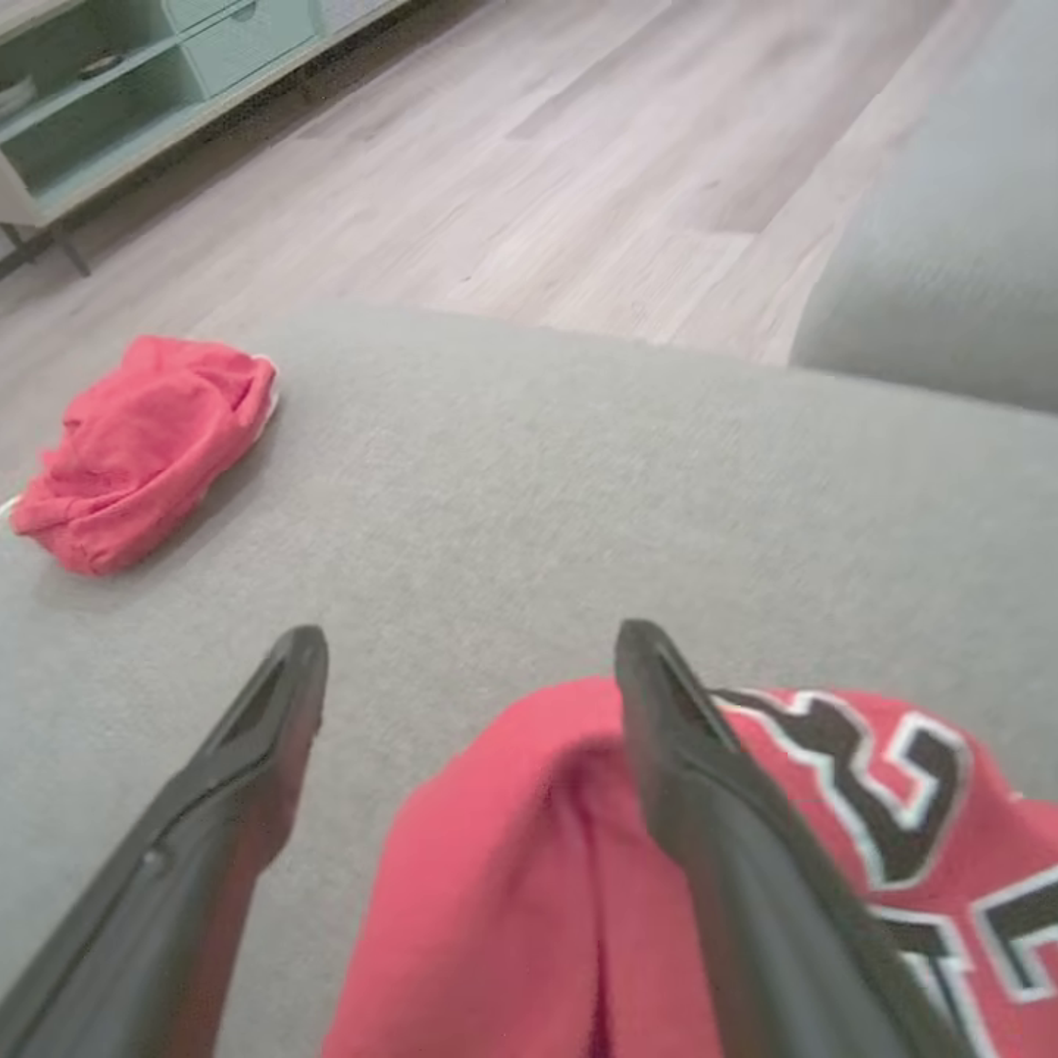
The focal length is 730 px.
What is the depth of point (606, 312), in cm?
110.7
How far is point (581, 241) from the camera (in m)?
1.258
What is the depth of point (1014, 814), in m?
0.155
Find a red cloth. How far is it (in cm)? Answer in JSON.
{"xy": [168, 416], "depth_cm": 38.5}
